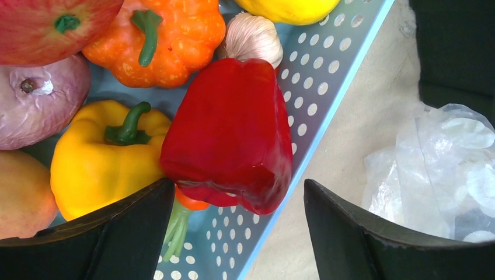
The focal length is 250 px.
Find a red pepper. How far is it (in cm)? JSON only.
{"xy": [226, 160], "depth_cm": 11.6}
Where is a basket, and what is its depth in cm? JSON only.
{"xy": [325, 46], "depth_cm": 16.7}
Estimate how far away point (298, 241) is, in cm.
33.6
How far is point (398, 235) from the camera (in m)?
0.068
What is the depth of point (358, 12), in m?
0.151
